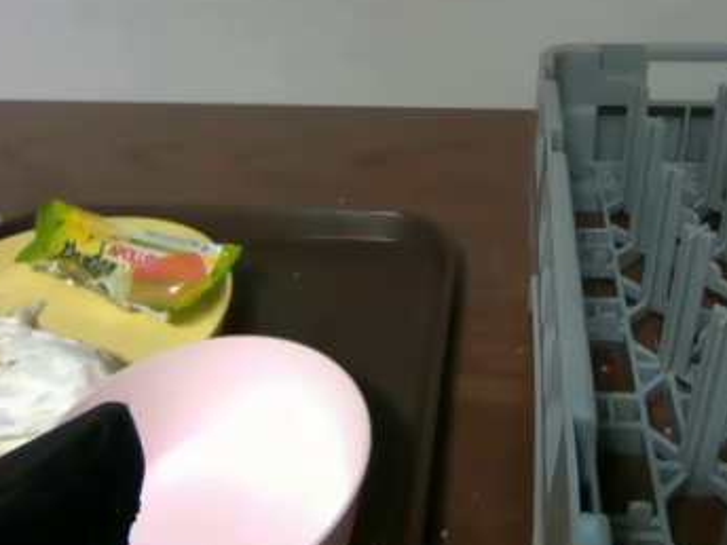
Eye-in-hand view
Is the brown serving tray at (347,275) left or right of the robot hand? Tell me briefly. I'm going with left.
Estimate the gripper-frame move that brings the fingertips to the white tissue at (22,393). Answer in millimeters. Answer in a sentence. It's 188mm to the left, 119mm down and 156mm forward in the gripper's frame.
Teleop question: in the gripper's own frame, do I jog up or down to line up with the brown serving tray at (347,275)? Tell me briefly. Shift down.
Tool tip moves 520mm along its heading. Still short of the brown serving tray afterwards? No.
